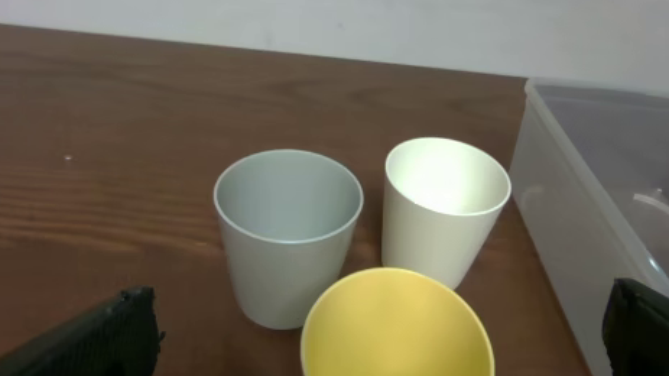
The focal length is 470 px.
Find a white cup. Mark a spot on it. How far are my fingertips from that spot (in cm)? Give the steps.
Where the fingertips would meet: pixel (367, 307), depth ≈ 9.5 cm
White cup: pixel (447, 185), depth ≈ 32.2 cm
Ahead = object depth - fingertip depth = 32.2 - 9.5 = 22.7 cm
Right of the fingertips ≈ 5.2 cm
Down from the fingertips ≈ -0.3 cm
Straight-line distance = sqrt(ahead^2 + right^2 + down^2) = sqrt(22.7^2 + 5.2^2 + (-0.3)^2) = 23.3 cm
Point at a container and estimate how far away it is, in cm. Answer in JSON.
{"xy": [643, 167], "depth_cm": 42.0}
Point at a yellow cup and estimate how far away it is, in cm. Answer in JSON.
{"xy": [395, 343], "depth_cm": 22.6}
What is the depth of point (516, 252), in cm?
35.4
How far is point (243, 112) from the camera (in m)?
0.47
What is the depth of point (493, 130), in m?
0.51
